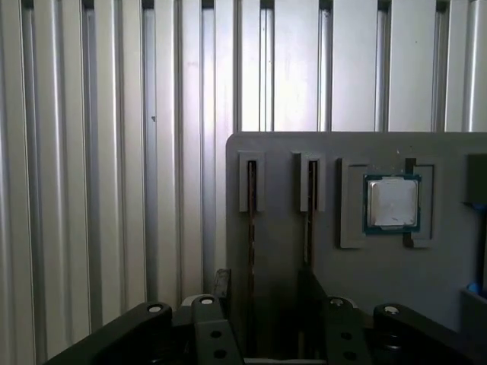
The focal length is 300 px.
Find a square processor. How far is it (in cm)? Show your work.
Pixel: (391, 204)
Edge pixels: (392, 176), (392, 233)
Size in the image = 233 − 176 = 57 px
True size ≈ 3.7 cm
Distance = focal length × true size / size in the image = 300 × 3.7 / 57 = 19.5 cm
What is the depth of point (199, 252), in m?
0.208
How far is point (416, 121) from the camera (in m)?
0.203
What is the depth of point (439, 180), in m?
0.189
